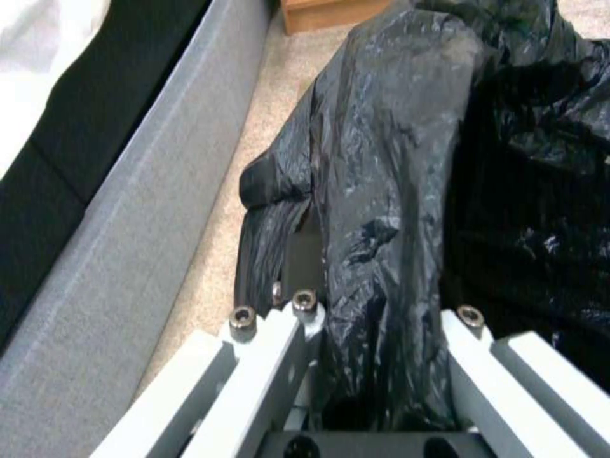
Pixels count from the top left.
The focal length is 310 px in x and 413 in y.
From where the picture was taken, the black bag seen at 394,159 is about 10.0 centimetres away.
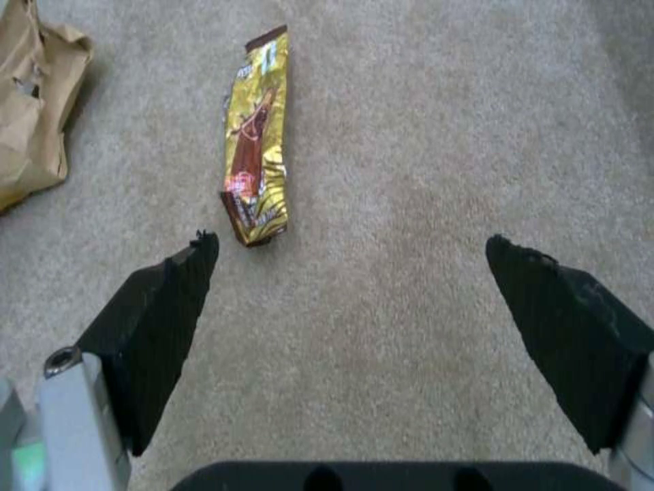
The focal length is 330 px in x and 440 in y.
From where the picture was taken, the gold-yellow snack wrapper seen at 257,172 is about 27.6 centimetres away.
